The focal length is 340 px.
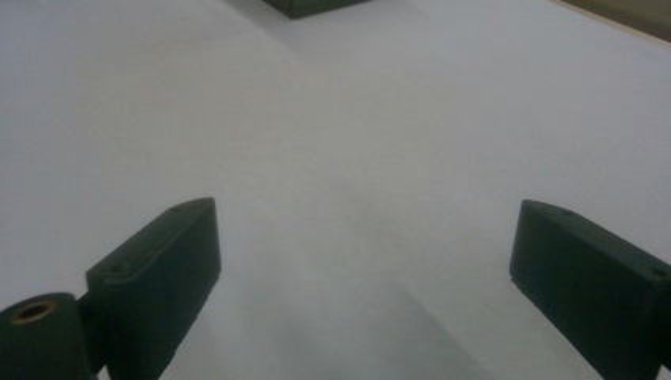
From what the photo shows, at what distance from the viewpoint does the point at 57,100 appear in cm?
18.3

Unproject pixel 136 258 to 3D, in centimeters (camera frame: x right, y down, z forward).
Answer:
(-3.5, 1.2, 6.1)

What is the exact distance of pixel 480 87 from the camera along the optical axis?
23.5 cm

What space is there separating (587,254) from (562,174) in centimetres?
13.5

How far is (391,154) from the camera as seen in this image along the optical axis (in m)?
0.184

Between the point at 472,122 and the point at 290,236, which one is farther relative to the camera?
the point at 472,122

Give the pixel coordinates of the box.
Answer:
(317, 5)

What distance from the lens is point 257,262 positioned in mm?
136

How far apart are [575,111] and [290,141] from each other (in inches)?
7.51

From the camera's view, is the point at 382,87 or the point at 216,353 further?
the point at 382,87

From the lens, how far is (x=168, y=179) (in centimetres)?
15.7

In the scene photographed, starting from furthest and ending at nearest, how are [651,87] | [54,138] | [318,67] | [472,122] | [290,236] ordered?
[651,87]
[318,67]
[472,122]
[54,138]
[290,236]

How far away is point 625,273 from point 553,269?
0.017 metres

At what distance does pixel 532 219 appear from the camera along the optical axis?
0.085 meters

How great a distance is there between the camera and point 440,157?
18.5 cm

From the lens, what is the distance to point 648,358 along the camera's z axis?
0.208 ft

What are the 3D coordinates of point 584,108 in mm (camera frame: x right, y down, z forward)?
(169, -56, 230)

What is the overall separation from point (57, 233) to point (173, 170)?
0.050 metres
